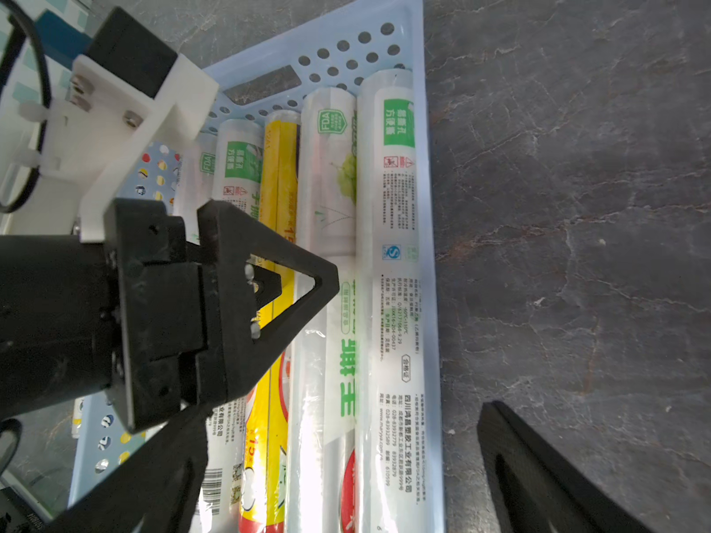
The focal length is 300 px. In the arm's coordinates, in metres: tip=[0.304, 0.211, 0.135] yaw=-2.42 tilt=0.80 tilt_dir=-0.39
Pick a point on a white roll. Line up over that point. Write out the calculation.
White roll: pixel (390, 354)
Going straight down, the gripper lands at: (401, 391)
Offset right in the image ≈ -0.005 m
Offset up in the image ≈ 0.019 m
Image right, in the arm's axes = (cos(yaw), sin(yaw)) = (cos(-2.42), sin(-2.42)) = (-0.751, -0.661)
Image up, in the arm's axes = (-sin(yaw), cos(yaw)) = (0.661, -0.751)
Move = offset right × image right + offset up × image up = -0.005 × (-0.751, -0.661) + 0.019 × (0.661, -0.751) = (0.016, -0.011) m
New position = tip + move = (0.304, 0.211) + (0.016, -0.011) = (0.320, 0.200) m
Length of the move = √(0.016² + (-0.011)²) = 0.019 m
Lined up before the move (within 0.02 m)? 0.019 < 0.02, so yes
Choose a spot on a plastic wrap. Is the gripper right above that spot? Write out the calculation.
Plastic wrap: pixel (322, 420)
Going straight down, the gripper lands at: (401, 391)
Offset right in the image ≈ -0.053 m
Offset up in the image ≈ -0.020 m
Image right, in the arm's axes = (cos(yaw), sin(yaw)) = (cos(-2.42), sin(-2.42)) = (-0.751, -0.661)
Image up, in the arm's axes = (-sin(yaw), cos(yaw)) = (0.661, -0.751)
Move = offset right × image right + offset up × image up = -0.053 × (-0.751, -0.661) + (-0.020) × (0.661, -0.751) = (0.027, 0.050) m
New position = tip + move = (0.304, 0.211) + (0.027, 0.050) = (0.331, 0.261) m
Length of the move = √(0.027² + 0.050²) = 0.057 m
Lined up (within 0.02 m)? 0.057 ≥ 0.02, so no
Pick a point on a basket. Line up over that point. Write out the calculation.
Basket: pixel (381, 28)
Going straight down, the gripper lands at: (401, 391)
Offset right in the image ≈ 0.002 m
Offset up in the image ≈ 0.199 m
Image right, in the arm's axes = (cos(yaw), sin(yaw)) = (cos(-2.42), sin(-2.42)) = (-0.751, -0.661)
Image up, in the arm's axes = (-sin(yaw), cos(yaw)) = (0.661, -0.751)
Move = offset right × image right + offset up × image up = 0.002 × (-0.751, -0.661) + 0.199 × (0.661, -0.751) = (0.130, -0.151) m
New position = tip + move = (0.304, 0.211) + (0.130, -0.151) = (0.434, 0.060) m
Length of the move = √(0.130² + (-0.151)²) = 0.199 m
Lined up before the move (within 0.02 m)? 0.199 ≥ 0.02, so no
